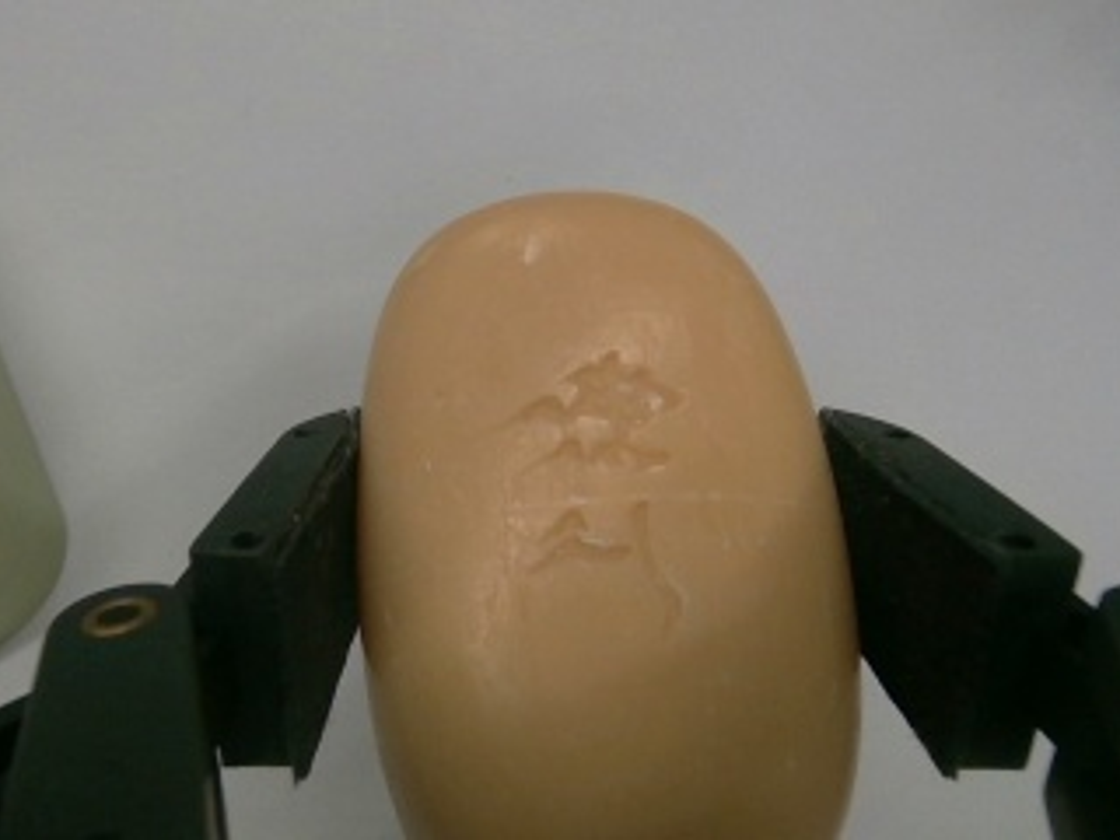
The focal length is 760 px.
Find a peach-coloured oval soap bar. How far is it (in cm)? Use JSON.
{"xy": [610, 635], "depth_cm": 7.3}
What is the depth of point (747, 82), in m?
0.23
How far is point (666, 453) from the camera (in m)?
0.08
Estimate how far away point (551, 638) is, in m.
0.07
